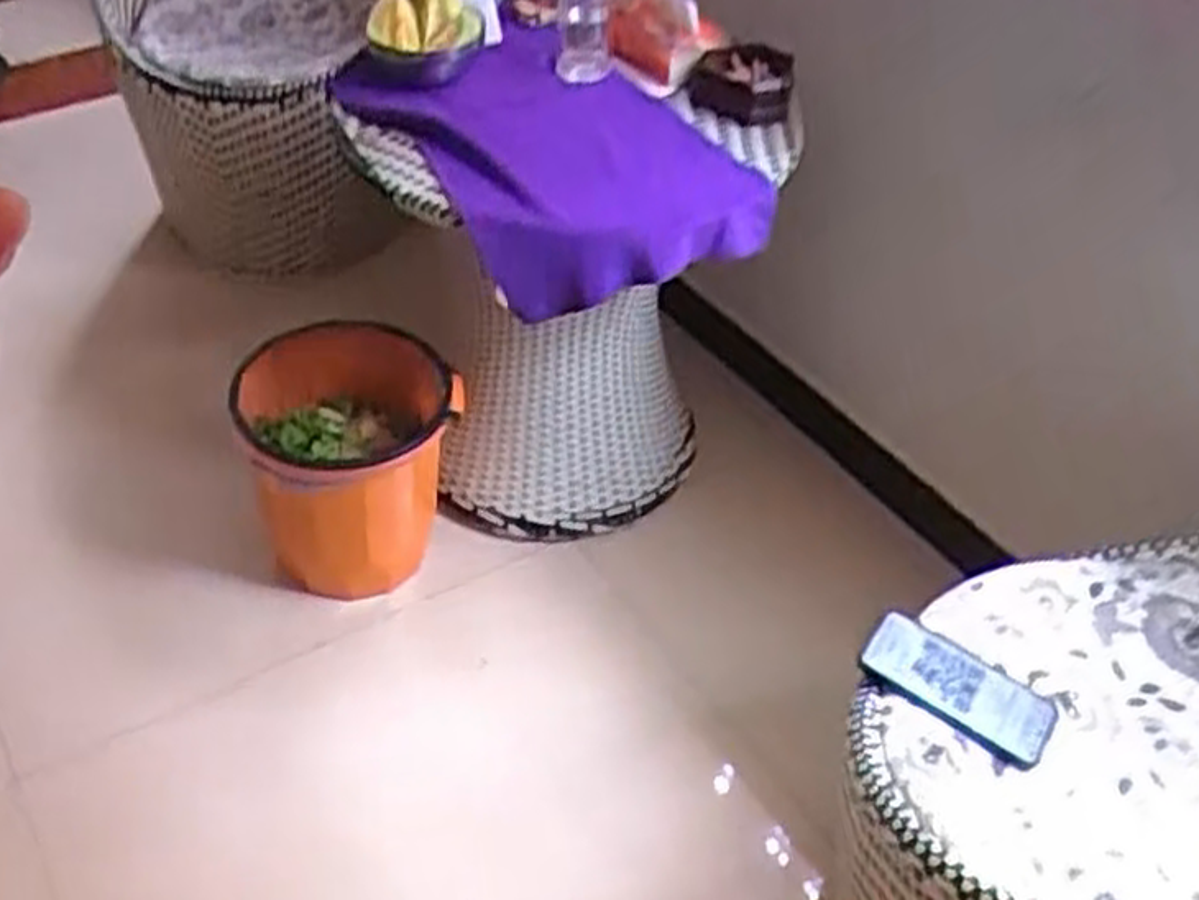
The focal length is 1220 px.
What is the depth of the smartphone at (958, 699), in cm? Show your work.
Edge pixels: (872, 633), (1048, 742)
Physical size across the view ≈ 18.0 cm
Size in pixels = √((1048 - 872)² + (742 - 633)²) = 207 px
Depth = focal length · physical size / size in pixels = 1220 · 18.0 / 207 = 106.1 cm
